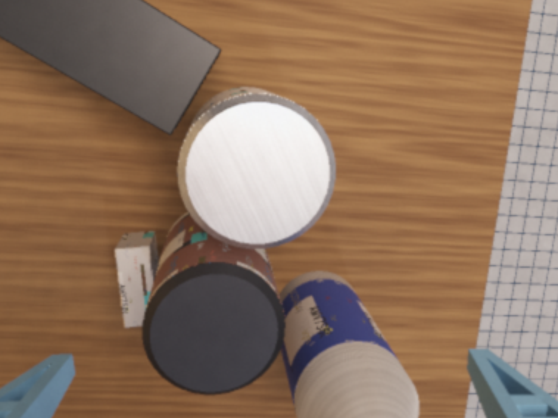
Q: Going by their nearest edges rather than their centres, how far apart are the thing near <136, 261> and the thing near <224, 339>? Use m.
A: 0.004 meters.
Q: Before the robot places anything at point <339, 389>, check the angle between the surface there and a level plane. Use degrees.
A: 63 degrees.
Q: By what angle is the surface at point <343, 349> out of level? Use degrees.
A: 90 degrees.
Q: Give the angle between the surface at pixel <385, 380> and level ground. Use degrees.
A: 63 degrees.
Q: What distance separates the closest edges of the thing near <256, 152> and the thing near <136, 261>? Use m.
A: 0.045 meters.
